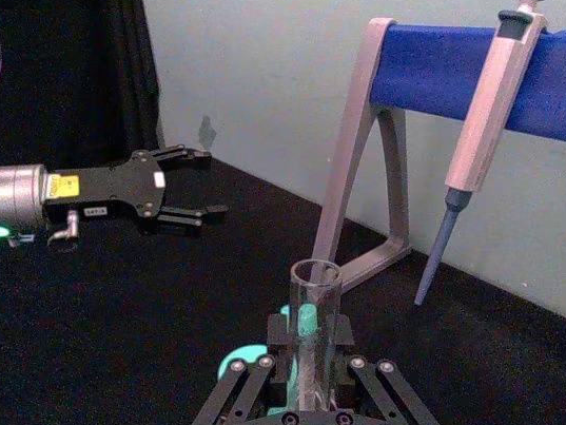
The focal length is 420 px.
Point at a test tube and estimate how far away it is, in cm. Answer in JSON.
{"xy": [309, 331], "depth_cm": 13.6}
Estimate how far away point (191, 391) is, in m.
0.327
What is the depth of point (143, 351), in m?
0.365
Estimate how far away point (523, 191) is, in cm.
41.5
